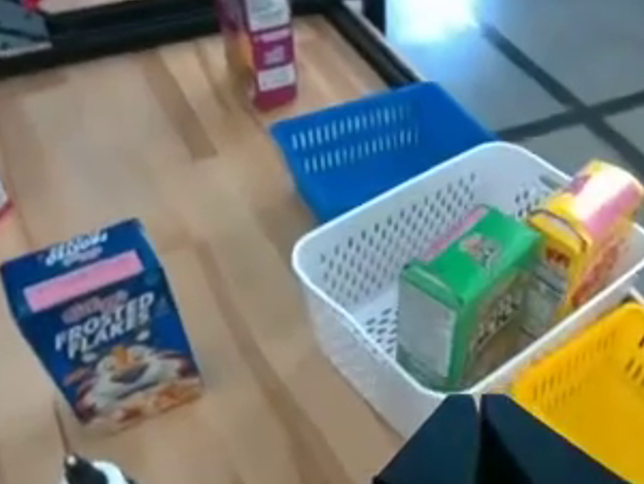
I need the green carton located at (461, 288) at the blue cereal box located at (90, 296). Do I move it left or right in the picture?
left
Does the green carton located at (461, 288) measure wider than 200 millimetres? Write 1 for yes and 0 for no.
0
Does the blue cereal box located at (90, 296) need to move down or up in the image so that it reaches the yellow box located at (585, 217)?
up
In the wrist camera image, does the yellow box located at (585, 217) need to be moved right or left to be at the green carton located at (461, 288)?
left
